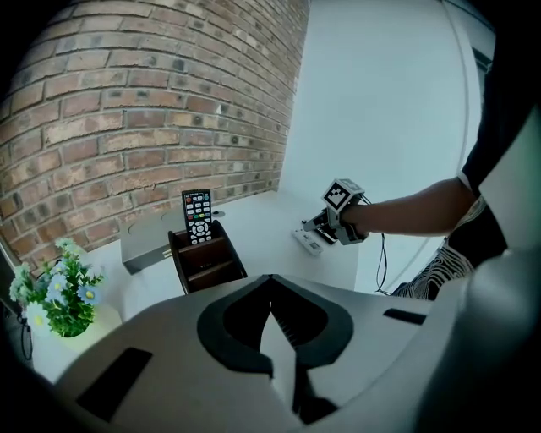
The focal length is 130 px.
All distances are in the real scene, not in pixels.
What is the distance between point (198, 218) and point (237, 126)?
46.5 centimetres

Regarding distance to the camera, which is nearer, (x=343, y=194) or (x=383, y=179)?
(x=343, y=194)

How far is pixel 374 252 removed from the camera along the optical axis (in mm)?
639

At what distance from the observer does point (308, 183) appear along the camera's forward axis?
0.82m

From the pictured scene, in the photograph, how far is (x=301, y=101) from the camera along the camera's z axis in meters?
0.65

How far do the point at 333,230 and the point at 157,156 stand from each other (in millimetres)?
572

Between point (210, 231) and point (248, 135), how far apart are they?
503 millimetres

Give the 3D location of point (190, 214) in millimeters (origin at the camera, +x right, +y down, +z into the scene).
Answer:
(-134, 0, 201)

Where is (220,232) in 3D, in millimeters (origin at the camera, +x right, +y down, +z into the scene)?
(-94, 35, 240)

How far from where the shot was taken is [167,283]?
0.22 meters

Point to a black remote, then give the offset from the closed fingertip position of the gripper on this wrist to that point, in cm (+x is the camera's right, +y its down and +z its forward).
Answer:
(197, 217), offset (-13.5, -4.7, 10.2)

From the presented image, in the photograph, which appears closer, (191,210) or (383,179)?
(191,210)

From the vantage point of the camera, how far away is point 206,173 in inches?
18.34

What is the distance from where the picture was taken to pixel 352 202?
0.955 feet

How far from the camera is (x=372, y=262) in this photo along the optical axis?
2.167 feet

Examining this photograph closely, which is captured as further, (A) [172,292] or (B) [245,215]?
(B) [245,215]

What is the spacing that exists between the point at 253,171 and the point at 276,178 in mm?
265

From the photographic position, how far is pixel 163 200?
1.204 feet
